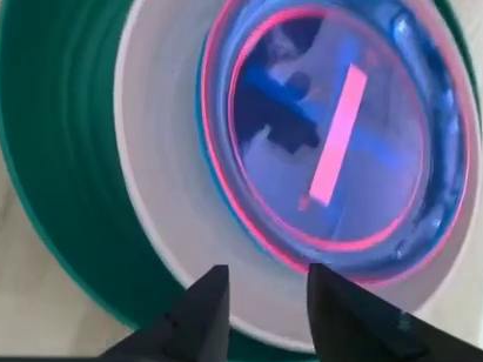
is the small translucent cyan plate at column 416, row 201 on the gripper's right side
yes

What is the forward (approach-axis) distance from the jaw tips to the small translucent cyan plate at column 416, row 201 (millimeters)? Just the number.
89

